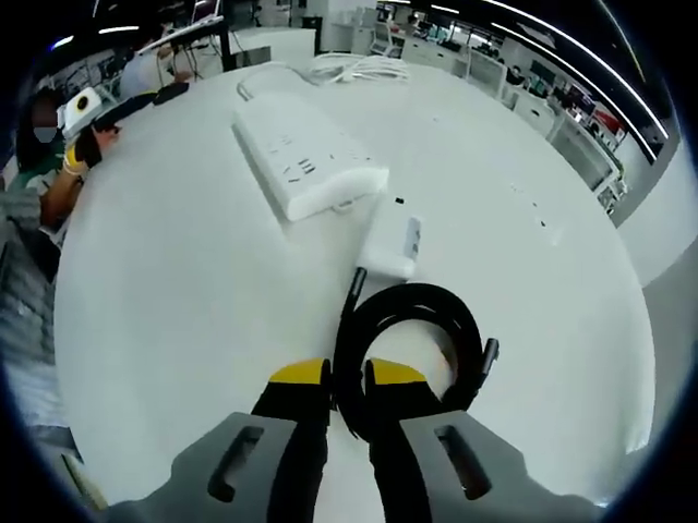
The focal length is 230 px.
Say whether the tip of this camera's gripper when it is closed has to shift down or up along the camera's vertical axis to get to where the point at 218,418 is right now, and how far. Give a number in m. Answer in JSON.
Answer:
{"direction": "down", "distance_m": 0.042}

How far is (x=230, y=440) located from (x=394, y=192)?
20.9 centimetres

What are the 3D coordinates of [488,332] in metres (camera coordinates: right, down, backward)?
(0.107, 0.055, -0.147)

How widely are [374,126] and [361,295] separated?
0.229 meters

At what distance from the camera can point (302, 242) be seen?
6.54 inches

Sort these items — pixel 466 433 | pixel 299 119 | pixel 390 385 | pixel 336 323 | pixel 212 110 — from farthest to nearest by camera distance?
pixel 212 110
pixel 299 119
pixel 336 323
pixel 390 385
pixel 466 433

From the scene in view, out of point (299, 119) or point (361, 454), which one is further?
point (299, 119)

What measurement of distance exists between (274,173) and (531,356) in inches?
10.51

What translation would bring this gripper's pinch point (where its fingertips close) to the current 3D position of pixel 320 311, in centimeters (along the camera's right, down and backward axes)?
(-2.9, -2.4, -1.6)

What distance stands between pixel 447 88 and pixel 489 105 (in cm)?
15.0

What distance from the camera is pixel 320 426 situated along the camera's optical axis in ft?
0.202

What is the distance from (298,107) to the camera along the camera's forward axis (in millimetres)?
214

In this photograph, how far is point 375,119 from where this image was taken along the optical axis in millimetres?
274

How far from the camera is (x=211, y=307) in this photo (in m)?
0.133

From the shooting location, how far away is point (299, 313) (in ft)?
0.463

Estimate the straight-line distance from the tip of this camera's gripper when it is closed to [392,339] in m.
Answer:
0.021

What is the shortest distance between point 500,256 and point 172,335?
277mm

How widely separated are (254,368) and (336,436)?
6.4 centimetres

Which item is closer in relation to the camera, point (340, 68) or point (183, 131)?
point (183, 131)

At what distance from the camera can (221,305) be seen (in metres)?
0.136

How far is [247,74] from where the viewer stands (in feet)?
1.223

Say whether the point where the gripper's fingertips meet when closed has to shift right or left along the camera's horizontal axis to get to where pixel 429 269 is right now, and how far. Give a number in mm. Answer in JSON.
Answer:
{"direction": "right", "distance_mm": 50}

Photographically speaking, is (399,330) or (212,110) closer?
(399,330)

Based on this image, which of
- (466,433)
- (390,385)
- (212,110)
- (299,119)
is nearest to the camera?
(466,433)

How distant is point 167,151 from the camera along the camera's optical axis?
0.209 m

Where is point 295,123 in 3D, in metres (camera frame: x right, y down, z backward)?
(-0.052, -0.135, -0.194)

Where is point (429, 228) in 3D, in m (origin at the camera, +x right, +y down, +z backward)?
(0.069, -0.028, -0.187)
